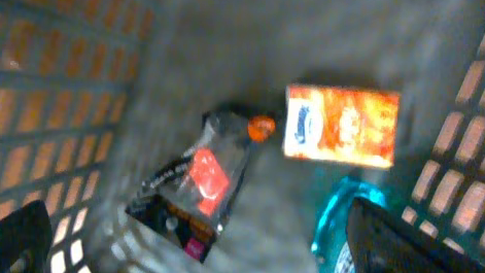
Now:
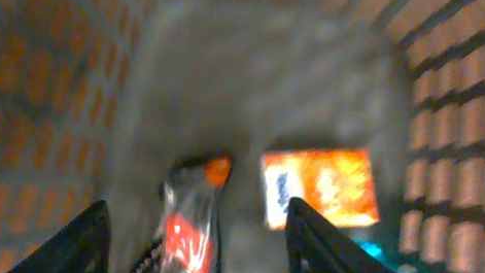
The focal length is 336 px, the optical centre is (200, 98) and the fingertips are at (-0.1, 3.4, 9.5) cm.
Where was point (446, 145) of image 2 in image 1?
out of view
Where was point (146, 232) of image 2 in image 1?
[172, 143]
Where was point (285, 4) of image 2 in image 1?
out of view
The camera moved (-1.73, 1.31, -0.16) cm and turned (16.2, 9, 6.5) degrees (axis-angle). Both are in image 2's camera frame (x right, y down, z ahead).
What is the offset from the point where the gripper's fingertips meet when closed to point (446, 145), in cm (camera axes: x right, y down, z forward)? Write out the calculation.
In image 1: out of view, so can't triangulate
Estimated depth: about 21.4 cm
Right of the camera: about 15.9 cm
Down from the camera: about 3.1 cm
Offset = (right, down, depth) - fingertips = (15.9, 3.1, 21.4) - (-0.1, 3.4, 9.5) = (16.0, -0.3, 11.9) cm
Between the fingers? no
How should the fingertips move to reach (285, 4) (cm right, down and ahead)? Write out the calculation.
In image 1: out of view, so can't triangulate
Estimated depth: about 28.3 cm
Right of the camera = (x - centre x) * depth / focal length = (285 - 200) * 28.3 / 336 = 7.2 cm
Down from the camera = (y - centre y) * depth / focal length = (4 - 98) * 28.3 / 336 = -7.9 cm
Offset = (right, down, depth) - fingertips = (7.2, -7.9, 28.3) - (-0.1, 3.4, 9.5) = (7.3, -11.3, 18.8) cm
Between the fingers? no
